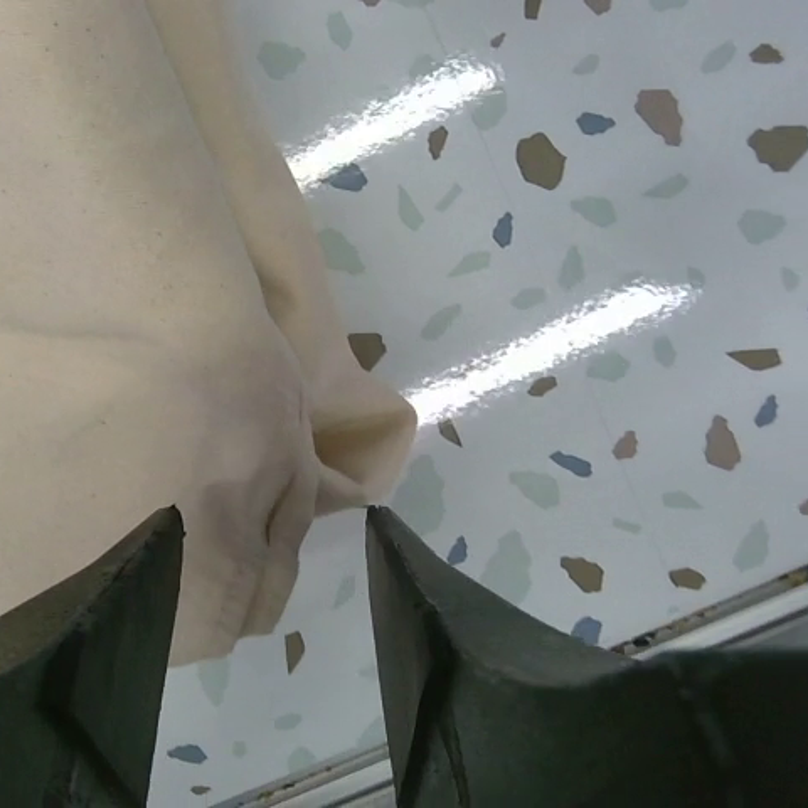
1. Which way is the tan cloth seen at 29,345 from the fingertips, left or right, and how far?
Just about 7 centimeters left.
2. Work out how far the tan cloth seen at 29,345 is from the camera's viewpoint.
Looks like 17 centimeters.
